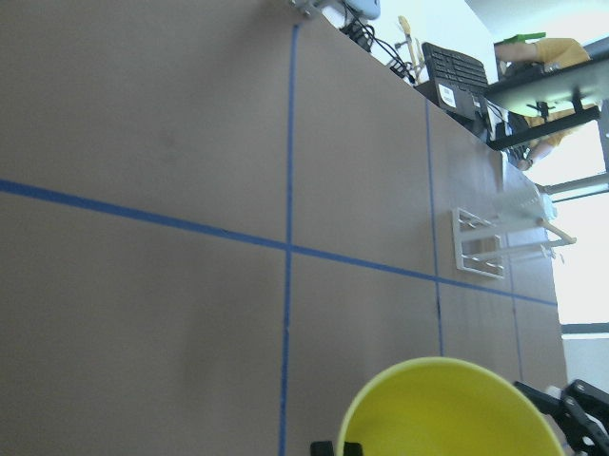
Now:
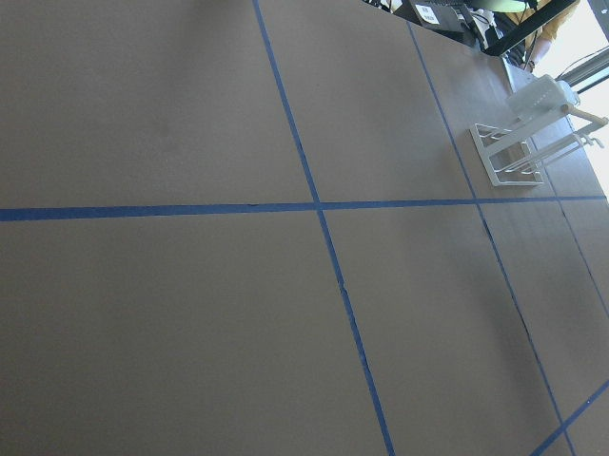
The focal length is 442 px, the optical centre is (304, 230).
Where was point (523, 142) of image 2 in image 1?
[497, 237]
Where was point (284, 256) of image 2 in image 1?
[241, 286]
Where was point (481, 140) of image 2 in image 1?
[458, 224]
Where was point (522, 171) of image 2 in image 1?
[488, 262]
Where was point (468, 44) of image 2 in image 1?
[476, 132]
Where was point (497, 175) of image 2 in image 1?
[463, 260]
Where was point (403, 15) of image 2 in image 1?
[424, 92]
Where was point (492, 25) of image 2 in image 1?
[504, 120]
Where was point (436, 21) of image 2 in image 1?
[453, 104]
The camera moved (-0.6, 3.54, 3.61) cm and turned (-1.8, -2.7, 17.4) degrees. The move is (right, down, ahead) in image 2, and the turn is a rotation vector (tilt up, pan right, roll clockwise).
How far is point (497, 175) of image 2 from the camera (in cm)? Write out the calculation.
Same point in image 1: (463, 260)
Lens distortion: small
Without the rotation = (463, 260) rotated by (1.8, 2.7, -17.4) degrees = (486, 194)
Parallax in y = 194 - 175 = 19 px
Pixels from centre = 194 - 230 = -36 px
Depth = (focal length · move down - pixels from centre · move ahead) / parallax = (442 · 3.54 - (-36) · 3.61) / 19 = (1564.68 - (-129.96)) / 19 = 1694.64 / 19 = 89.2 cm
